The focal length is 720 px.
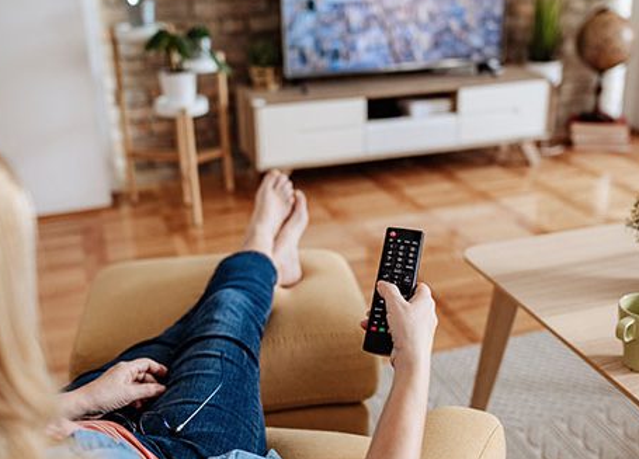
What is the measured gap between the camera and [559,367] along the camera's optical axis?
1899 millimetres

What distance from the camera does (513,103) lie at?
11.4 feet

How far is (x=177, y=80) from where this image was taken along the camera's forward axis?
109 inches

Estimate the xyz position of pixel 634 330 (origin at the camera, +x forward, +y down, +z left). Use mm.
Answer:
(1121, 156, -485)

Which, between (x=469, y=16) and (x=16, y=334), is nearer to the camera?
(x=16, y=334)

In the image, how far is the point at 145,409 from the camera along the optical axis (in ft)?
3.55

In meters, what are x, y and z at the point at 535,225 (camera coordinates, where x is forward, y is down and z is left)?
(2.82, -0.02, -0.84)

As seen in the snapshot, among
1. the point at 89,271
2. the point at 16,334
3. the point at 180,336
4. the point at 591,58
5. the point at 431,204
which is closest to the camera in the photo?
the point at 16,334

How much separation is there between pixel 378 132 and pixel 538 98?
0.84 m

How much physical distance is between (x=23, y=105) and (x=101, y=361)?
188 centimetres

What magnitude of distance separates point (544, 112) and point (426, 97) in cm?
59

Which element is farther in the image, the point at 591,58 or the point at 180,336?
the point at 591,58

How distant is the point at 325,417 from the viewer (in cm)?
138

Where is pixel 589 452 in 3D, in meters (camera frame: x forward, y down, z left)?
(1.57, 0.48, -0.58)

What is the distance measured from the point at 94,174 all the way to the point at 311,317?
201cm

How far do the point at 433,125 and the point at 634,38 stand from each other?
142cm

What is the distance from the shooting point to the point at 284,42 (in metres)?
3.24

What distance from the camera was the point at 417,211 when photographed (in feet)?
9.87

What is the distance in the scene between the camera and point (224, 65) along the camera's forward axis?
9.56ft

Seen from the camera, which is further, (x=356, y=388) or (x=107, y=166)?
(x=107, y=166)

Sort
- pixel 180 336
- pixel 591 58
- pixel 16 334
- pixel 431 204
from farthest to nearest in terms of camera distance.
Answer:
pixel 591 58 > pixel 431 204 > pixel 180 336 > pixel 16 334

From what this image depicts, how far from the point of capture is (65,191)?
309 centimetres

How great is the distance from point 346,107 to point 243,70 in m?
0.58
